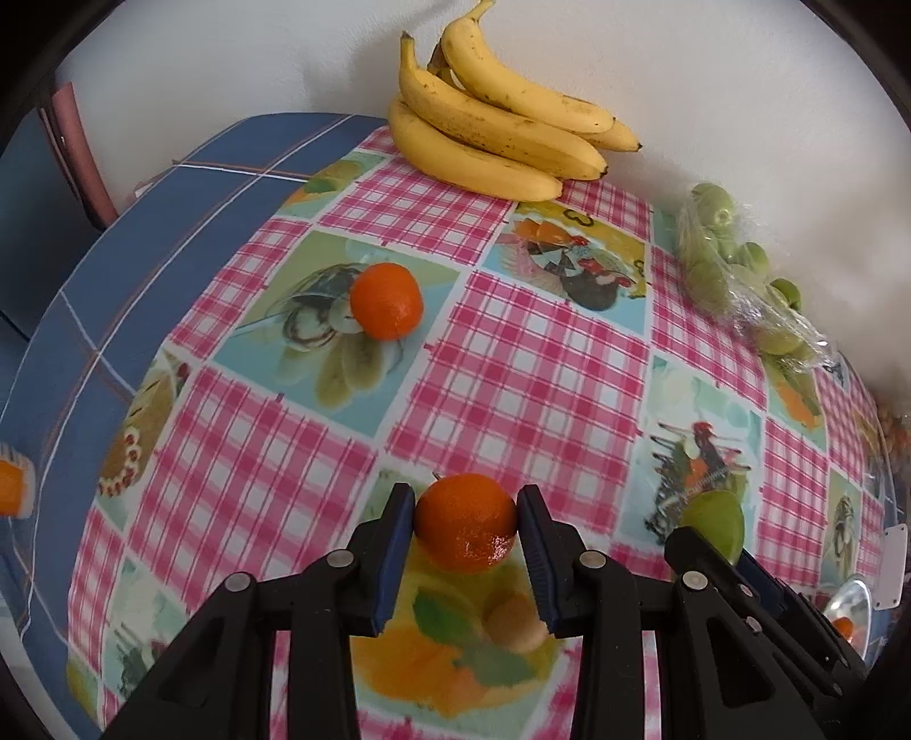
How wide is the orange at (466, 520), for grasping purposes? 3.4 centimeters
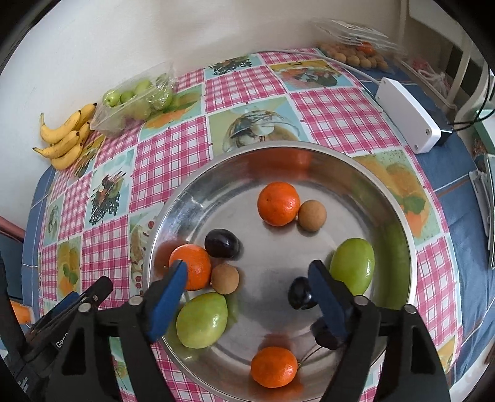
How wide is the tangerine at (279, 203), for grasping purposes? 3.5 centimeters
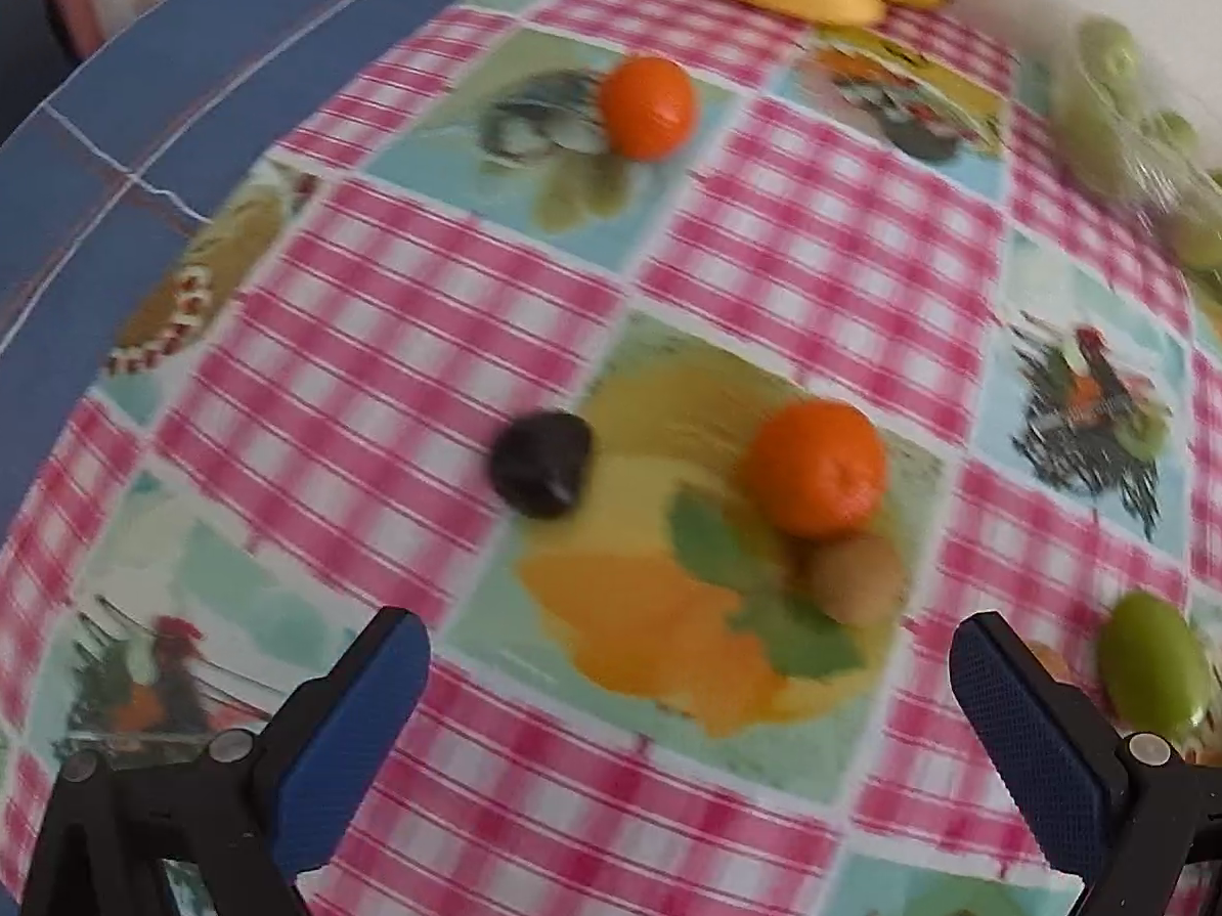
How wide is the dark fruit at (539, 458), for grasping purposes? 2.6 centimeters
